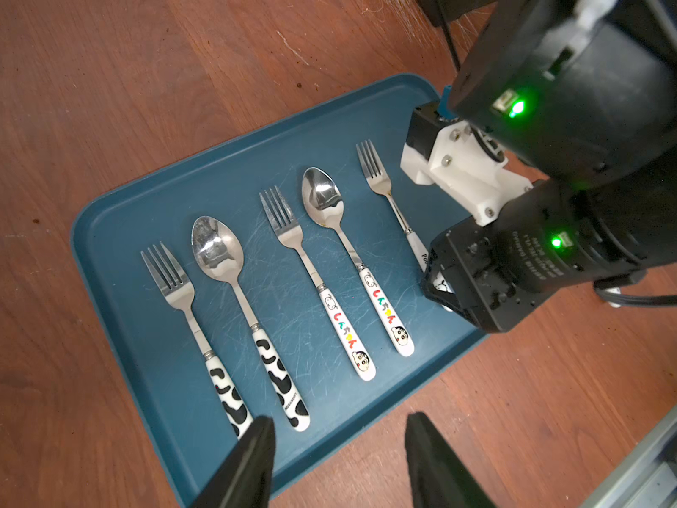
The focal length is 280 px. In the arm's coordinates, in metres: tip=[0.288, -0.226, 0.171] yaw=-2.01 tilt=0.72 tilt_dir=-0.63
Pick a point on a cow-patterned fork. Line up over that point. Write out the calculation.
Cow-patterned fork: at (181, 290)
Where the gripper would land: (314, 364)
Error right in the picture ≈ -0.112 m
Error up in the picture ≈ 0.057 m
Picture right, in the arm's axes = (cos(yaw), sin(yaw)) = (cos(-2.01), sin(-2.01)) = (-0.425, -0.905)
Picture up, in the arm's axes = (-sin(yaw), cos(yaw)) = (0.905, -0.425)
Move = error right × picture right + error up × picture up = -0.112 × (-0.425, -0.905) + 0.057 × (0.905, -0.425) = (0.099, 0.077) m
New position = tip + move = (0.288, -0.226) + (0.099, 0.077) = (0.387, -0.149) m
Length of the move = √(0.099² + 0.077²) = 0.125 m
Already lined up (within 0.02 m)? 0.125 ≥ 0.02, so no
